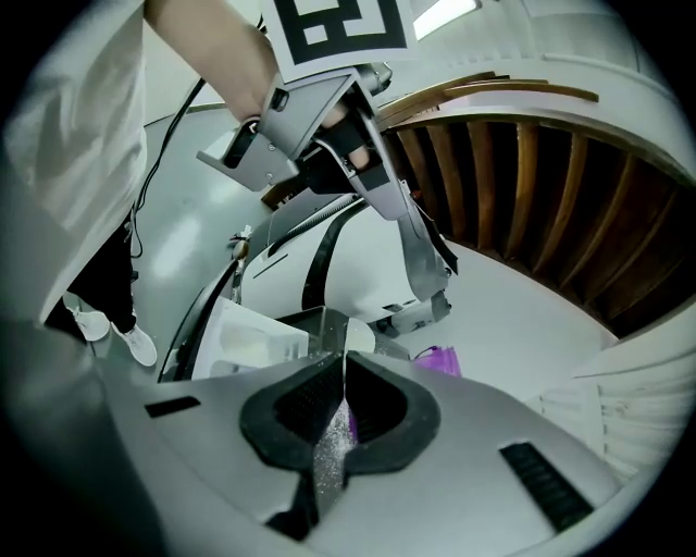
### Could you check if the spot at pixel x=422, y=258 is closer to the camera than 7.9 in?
No

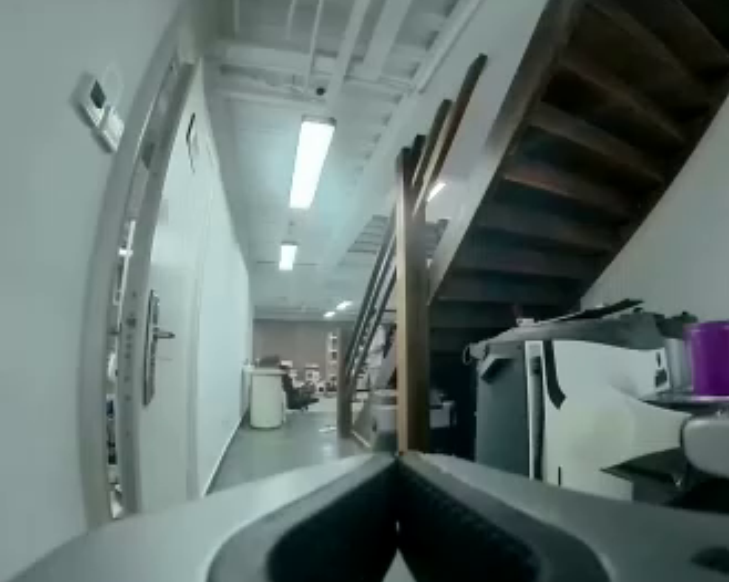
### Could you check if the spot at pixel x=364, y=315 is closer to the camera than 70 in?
No

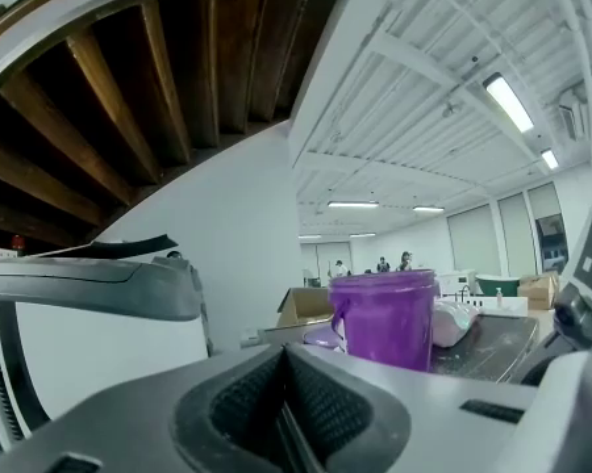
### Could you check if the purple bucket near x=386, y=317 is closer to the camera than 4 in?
No

